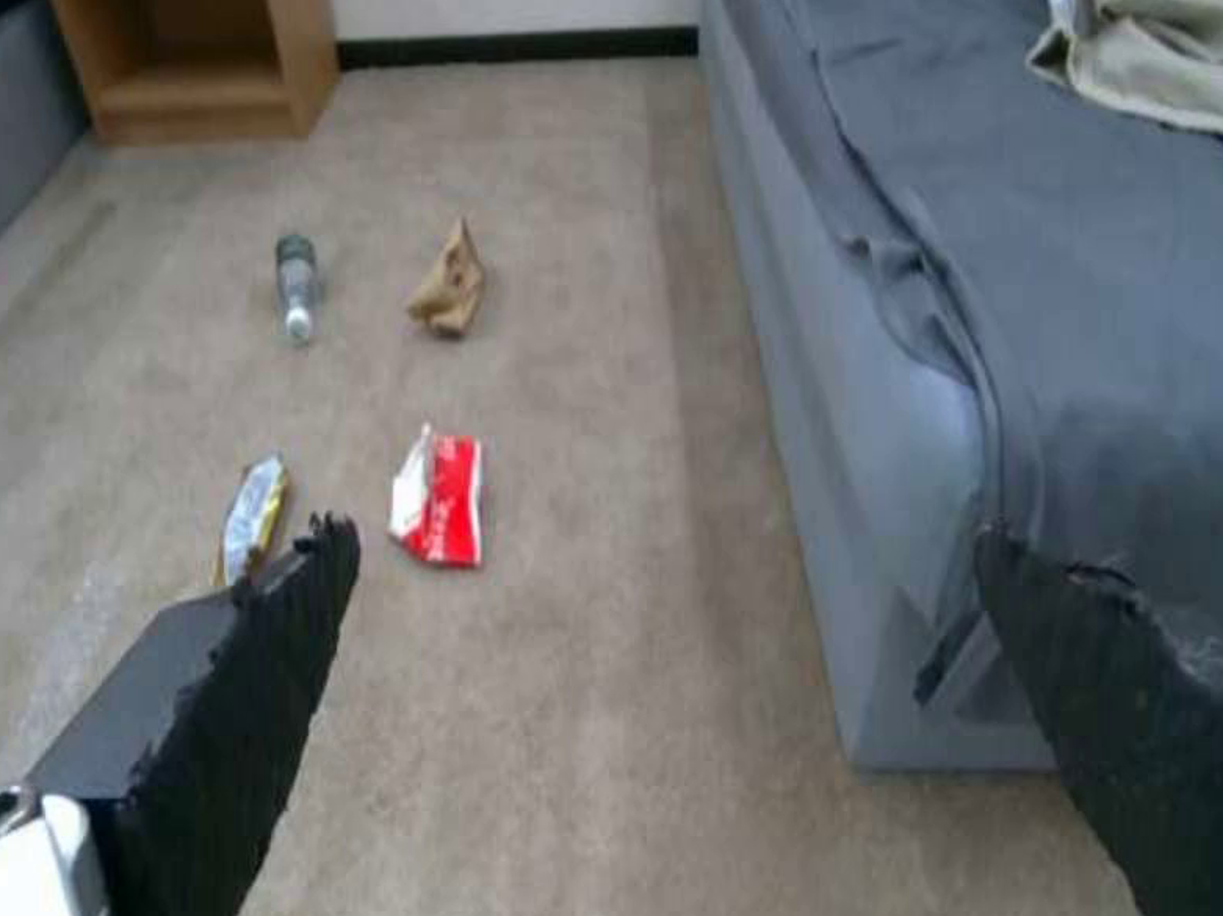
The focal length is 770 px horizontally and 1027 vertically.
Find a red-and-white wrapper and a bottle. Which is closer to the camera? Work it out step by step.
Red-and-white wrapper: pixel (434, 495), depth ≈ 85.7 cm
Bottle: pixel (293, 252), depth ≈ 111.6 cm
Compare the depths: 85.7 < 111.6
Closer to the camera: red-and-white wrapper
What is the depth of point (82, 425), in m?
0.982
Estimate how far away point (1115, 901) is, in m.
0.592
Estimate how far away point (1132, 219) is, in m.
0.555
